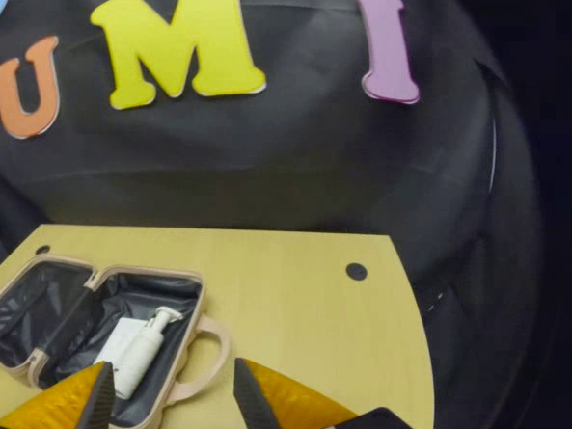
closer to camera (the spot at (313, 425) vs the spot at (300, 117)) ... spot at (313, 425)
the spot at (158, 323) z-depth (centimetres) ... 45.7
depth reading for the spot at (411, 417) (centimetres) ... 38.4
the spot at (294, 372) observed depth (centimetres) ... 46.5
the spot at (93, 328) depth from viewpoint (centimetres) ... 45.2
the spot at (10, 145) depth value (centimetres) ... 58.3
